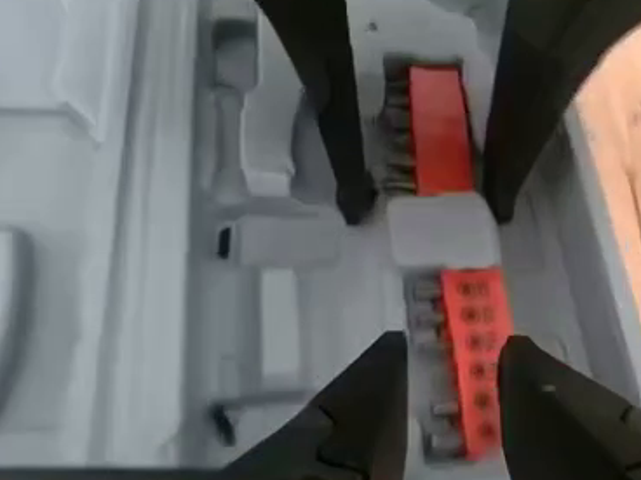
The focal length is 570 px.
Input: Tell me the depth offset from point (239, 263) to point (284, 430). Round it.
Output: Just about -0.10 meters.
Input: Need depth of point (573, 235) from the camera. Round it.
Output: The camera is 0.16 meters from point (573, 235).
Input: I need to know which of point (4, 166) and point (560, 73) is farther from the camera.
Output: It would be point (4, 166).
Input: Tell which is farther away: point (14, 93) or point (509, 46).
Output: Point (14, 93) is farther.
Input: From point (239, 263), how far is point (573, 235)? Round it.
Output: It's about 0.10 meters.
